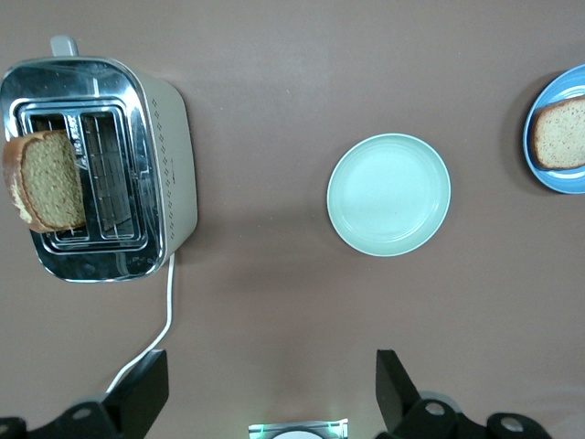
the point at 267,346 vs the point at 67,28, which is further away point at 267,346
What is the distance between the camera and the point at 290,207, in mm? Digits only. 585
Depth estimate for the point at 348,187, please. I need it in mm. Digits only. 575
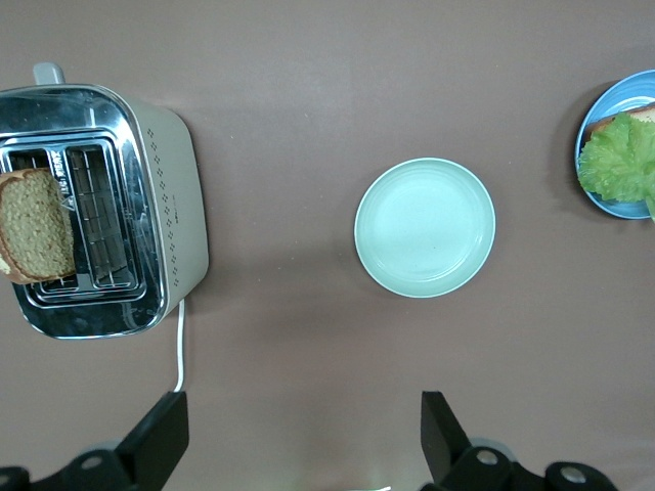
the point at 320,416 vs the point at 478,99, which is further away point at 320,416
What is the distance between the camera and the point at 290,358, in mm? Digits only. 613
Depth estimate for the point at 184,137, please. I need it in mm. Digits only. 502
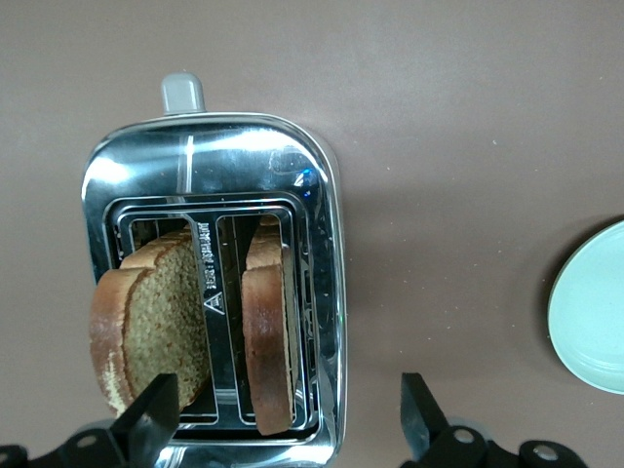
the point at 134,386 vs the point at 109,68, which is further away point at 109,68
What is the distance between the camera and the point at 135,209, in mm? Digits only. 217
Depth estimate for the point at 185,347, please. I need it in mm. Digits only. 245
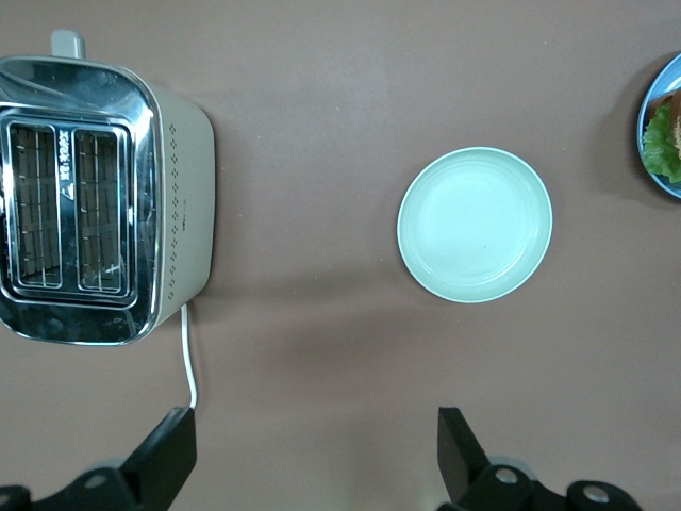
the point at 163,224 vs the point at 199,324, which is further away point at 199,324
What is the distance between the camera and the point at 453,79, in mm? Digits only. 510
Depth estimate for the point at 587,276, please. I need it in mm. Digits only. 561
